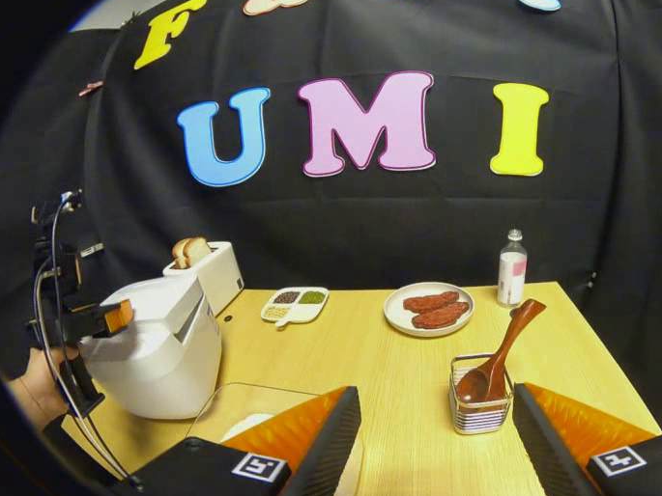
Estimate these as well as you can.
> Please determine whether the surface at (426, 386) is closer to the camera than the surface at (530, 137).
yes
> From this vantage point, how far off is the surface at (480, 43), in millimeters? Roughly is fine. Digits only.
605
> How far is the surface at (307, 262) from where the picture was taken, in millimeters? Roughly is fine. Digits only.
943
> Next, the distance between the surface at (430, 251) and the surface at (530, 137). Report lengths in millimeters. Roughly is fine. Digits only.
469
